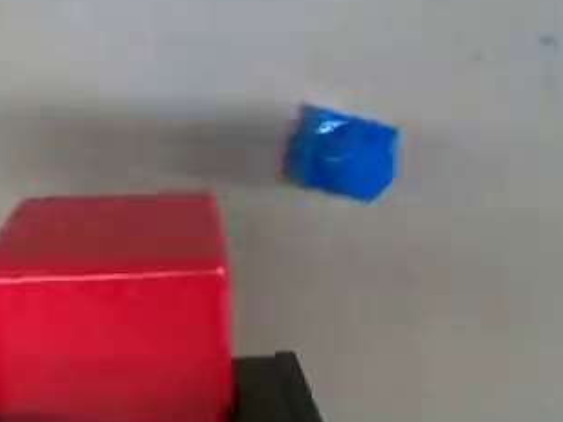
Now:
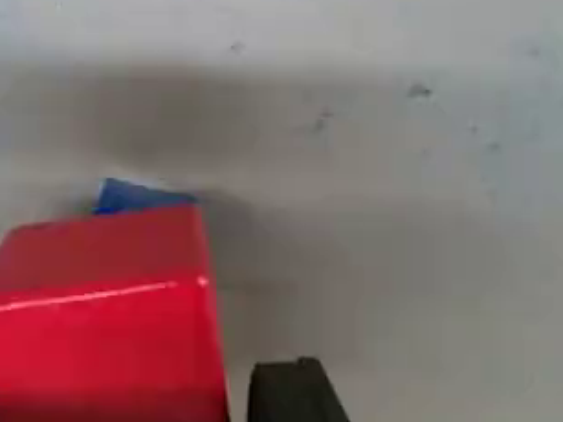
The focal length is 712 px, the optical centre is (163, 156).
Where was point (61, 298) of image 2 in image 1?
moved
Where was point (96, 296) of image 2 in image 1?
moved
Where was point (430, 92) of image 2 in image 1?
[555, 41]
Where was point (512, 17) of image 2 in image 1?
out of view
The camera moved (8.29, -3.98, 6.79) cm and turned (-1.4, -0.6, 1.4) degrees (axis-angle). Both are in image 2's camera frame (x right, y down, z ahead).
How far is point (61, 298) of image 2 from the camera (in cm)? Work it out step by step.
Same point in image 1: it moved, so can't triangulate
Estimated depth ~ 12.9 cm
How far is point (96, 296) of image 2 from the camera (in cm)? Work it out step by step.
Same point in image 1: it moved, so can't triangulate
Estimated depth ~ 12.9 cm
